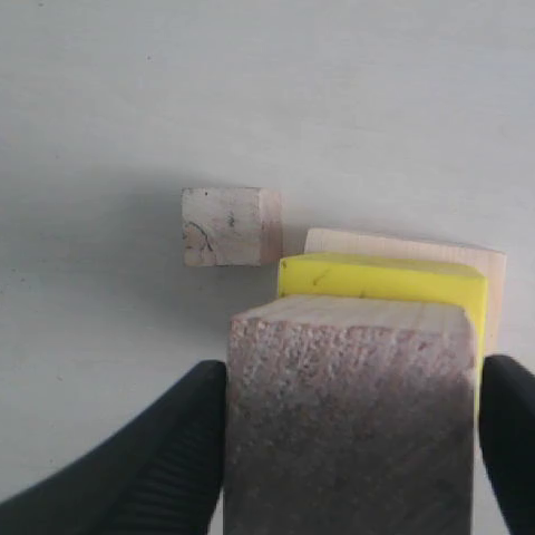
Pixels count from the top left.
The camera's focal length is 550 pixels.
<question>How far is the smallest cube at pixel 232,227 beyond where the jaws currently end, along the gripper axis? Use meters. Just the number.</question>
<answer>0.158</answer>
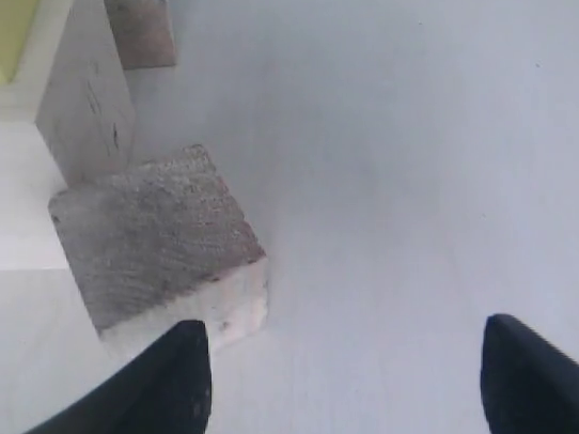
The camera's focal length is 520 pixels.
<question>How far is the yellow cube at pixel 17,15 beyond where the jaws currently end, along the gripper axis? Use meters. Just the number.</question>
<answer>0.058</answer>
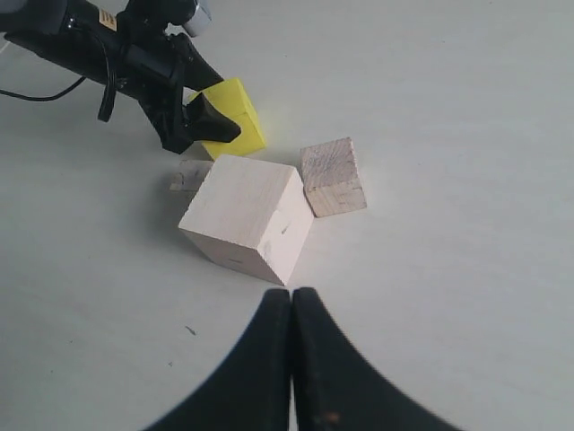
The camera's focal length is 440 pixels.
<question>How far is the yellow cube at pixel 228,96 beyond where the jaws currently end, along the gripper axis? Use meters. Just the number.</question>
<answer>0.374</answer>
